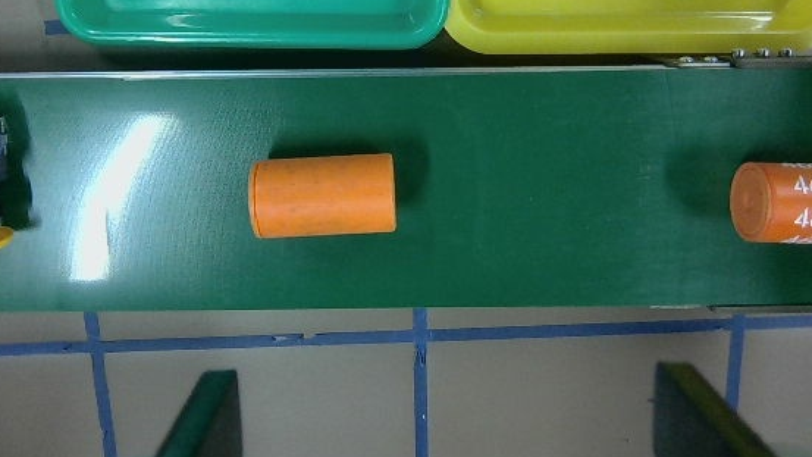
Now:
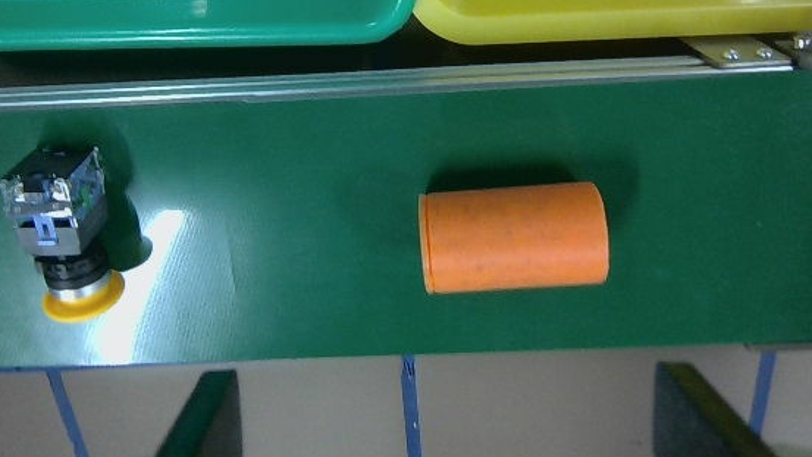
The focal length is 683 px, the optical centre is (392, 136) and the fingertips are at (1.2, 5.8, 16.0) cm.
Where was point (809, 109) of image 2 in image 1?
[738, 98]
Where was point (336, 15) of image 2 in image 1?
[376, 27]
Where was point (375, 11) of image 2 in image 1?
[411, 25]
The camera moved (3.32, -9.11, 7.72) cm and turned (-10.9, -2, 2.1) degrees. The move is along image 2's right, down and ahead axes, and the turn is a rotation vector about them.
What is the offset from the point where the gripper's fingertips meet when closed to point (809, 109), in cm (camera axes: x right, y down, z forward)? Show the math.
In image 1: (738, 98)
Lens distortion: small
With the camera's turn undone = (738, 98) rotated by (10.9, 2, -2.1) degrees = (776, -51)
Disparity in y = -51 - 109 = -160 px
Pixels from centre = -51 - 136 = -187 px
Depth = (focal length * move down - pixels from centre * move ahead) / disparity = (683 * (-9.11) - (-187) * 7.72) / (-160) = (-6222.13 - (-1443.64)) / (-160) = -4778.49 / (-160) = 29.9 cm
Right of the camera = (x - centre x) * depth / focal length = (809 - 392) * 29.9 / 683 = 18.3 cm
Down from the camera = (y - centre y) * depth / focal length = (109 - 136) * 29.9 / 683 = -1.2 cm
Offset = (right, down, depth) - fingertips = (18.3, -1.2, 29.9) - (1.2, 5.8, 16.0) = (17.1, -7.0, 13.9) cm
Would closing now pinch that exact spot? no
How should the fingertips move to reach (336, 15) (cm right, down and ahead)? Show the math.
In image 1: (376, 27)
Lens distortion: small
With the camera's turn undone = (376, 27) rotated by (10.9, 2, -2.1) degrees = (393, -112)
Disparity in y = -112 - 15 = -127 px
Pixels from centre = -112 - 136 = -248 px
Depth = (focal length * move down - pixels from centre * move ahead) / disparity = (683 * (-9.11) - (-248) * 7.72) / (-127) = (-6222.13 - (-1914.56)) / (-127) = -4307.57 / (-127) = 33.9 cm
Right of the camera = (x - centre x) * depth / focal length = (336 - 392) * 33.9 / 683 = -2.8 cm
Down from the camera = (y - centre y) * depth / focal length = (15 - 136) * 33.9 / 683 = -6.0 cm
Offset = (right, down, depth) - fingertips = (-2.8, -6.0, 33.9) - (1.2, 5.8, 16.0) = (-4.0, -11.8, 17.9) cm
Would closing now pinch that exact spot? no
